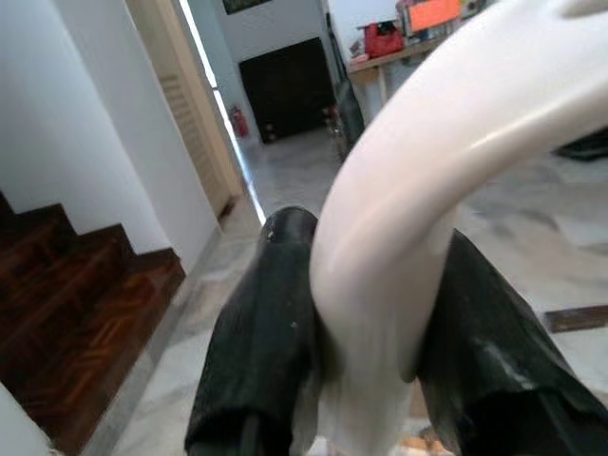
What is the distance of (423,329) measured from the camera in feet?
0.21

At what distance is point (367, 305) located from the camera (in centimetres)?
5.7

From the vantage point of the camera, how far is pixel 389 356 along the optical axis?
0.214 feet

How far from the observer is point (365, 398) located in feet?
0.24

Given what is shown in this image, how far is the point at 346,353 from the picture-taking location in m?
0.07

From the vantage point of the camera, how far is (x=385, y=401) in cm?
7.7

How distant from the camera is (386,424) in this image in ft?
0.28
